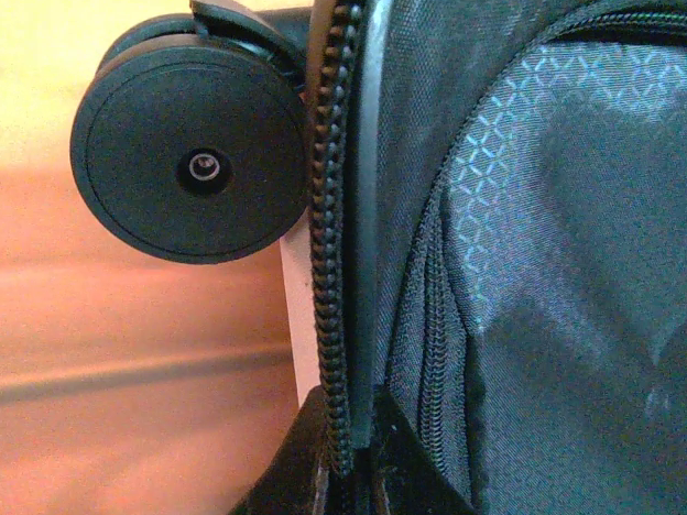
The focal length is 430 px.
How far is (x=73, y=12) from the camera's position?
0.140m

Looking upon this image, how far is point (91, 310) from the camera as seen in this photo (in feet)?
0.668

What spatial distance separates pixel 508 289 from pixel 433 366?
45mm

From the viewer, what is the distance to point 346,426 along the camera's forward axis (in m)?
0.077

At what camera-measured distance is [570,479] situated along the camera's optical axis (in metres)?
0.188

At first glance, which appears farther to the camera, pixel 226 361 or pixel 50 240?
pixel 226 361

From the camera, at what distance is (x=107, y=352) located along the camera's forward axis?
221mm

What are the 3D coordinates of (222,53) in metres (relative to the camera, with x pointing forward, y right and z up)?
(0.096, -0.027, 0.046)

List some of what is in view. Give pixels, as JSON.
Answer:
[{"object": "black wheel", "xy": [193, 165]}]

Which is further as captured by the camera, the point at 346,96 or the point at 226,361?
the point at 226,361

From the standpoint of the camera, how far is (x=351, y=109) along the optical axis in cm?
6.8

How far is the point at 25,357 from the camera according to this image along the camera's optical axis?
209 millimetres

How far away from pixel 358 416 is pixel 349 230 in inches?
1.43

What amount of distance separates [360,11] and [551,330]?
159 millimetres

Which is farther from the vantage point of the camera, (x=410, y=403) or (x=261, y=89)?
(x=410, y=403)

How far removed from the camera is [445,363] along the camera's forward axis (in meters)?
0.149

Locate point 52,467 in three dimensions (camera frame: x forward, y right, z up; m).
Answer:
(0.260, -0.179, -0.129)
